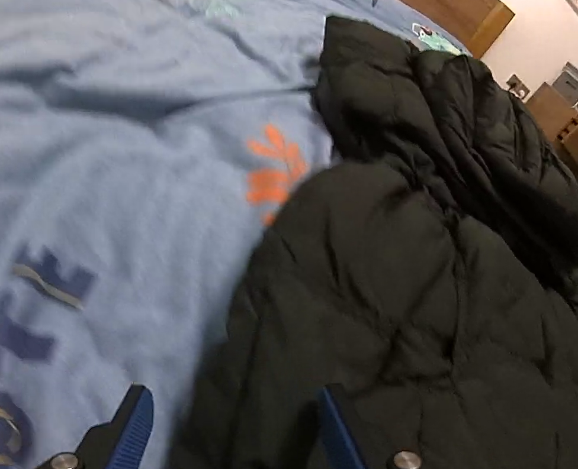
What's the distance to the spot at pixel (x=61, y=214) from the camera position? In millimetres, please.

That's 177 millimetres.

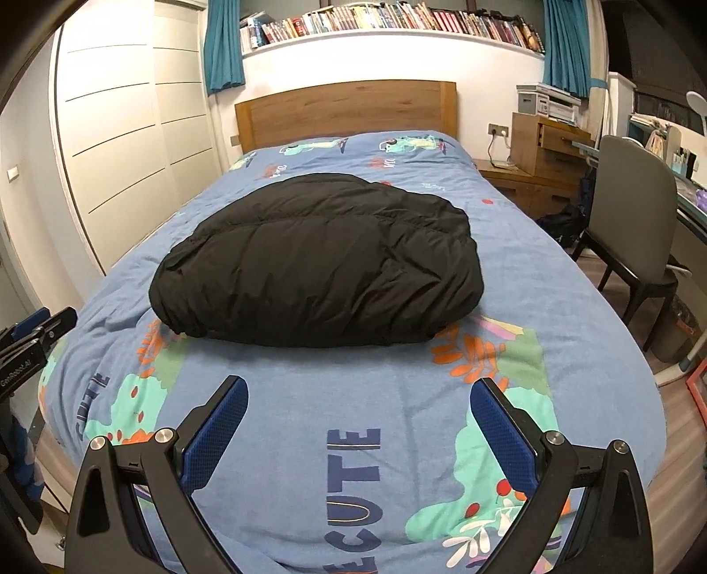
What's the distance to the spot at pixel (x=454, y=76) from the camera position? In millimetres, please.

That's 1291 millimetres.

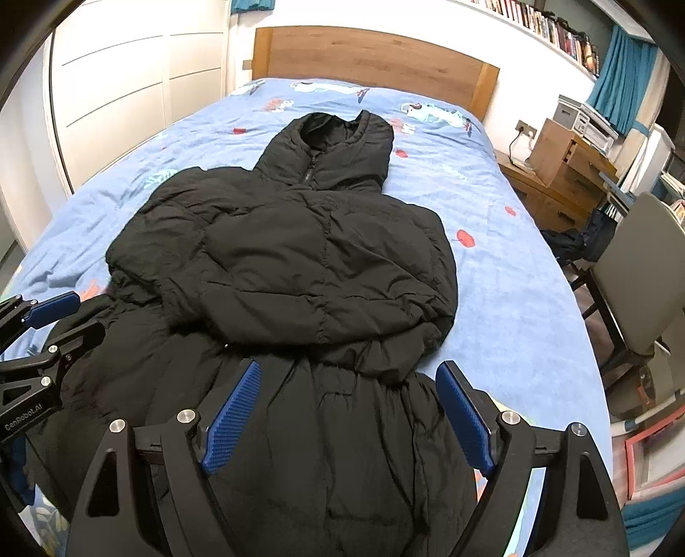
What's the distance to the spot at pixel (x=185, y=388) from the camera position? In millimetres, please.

That's 190 millimetres.

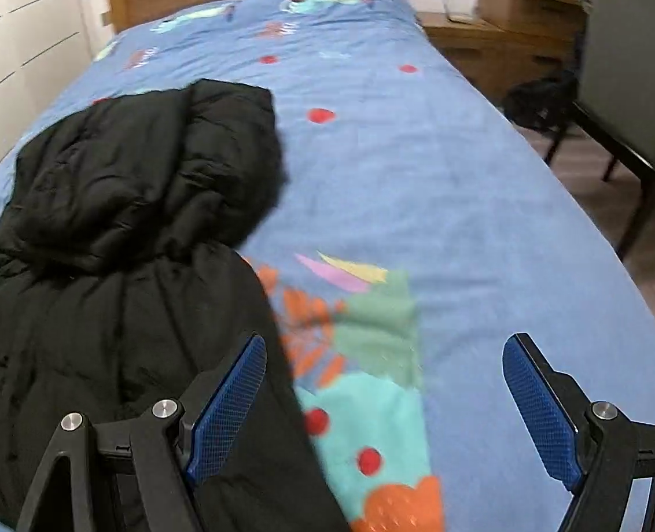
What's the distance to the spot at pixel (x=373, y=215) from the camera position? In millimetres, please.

That's 382 millimetres.

